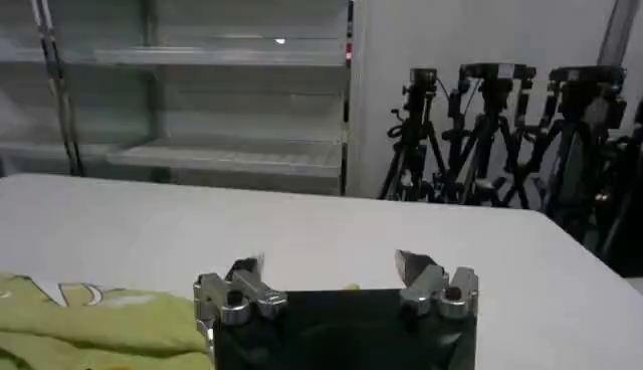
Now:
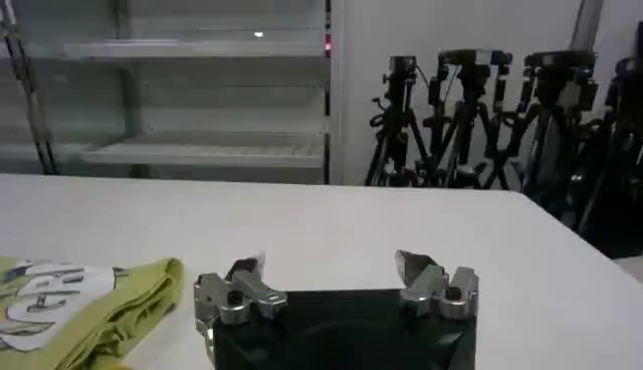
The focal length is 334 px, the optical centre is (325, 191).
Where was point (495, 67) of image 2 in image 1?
[518, 81]
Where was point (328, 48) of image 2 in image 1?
[348, 58]
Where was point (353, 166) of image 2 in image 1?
[369, 176]
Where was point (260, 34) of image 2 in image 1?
[282, 41]
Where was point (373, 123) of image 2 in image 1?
[391, 134]
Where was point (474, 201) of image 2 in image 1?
[492, 219]
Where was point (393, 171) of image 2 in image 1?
[409, 183]
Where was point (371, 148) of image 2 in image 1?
[388, 159]
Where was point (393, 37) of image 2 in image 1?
[414, 49]
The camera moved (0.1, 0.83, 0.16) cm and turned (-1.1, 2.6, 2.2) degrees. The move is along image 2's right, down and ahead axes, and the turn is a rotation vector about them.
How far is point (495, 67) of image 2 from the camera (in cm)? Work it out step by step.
Match in image 1: (518, 81)
Lens distortion: small
With the camera's turn undone = (518, 81) rotated by (1.1, -2.6, -2.2) degrees = (495, 70)
Disparity in y = 70 - 67 = 3 px, too small to triangulate
Depth by eye ≈ 127.2 cm
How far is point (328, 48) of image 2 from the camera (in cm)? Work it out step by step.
Match in image 1: (348, 58)
Lens distortion: small
With the camera's turn undone = (348, 58) rotated by (1.1, -2.6, -2.2) degrees = (328, 50)
Disparity in y = 50 - 48 = 2 px, too small to triangulate
Depth by eye ≈ 93.3 cm
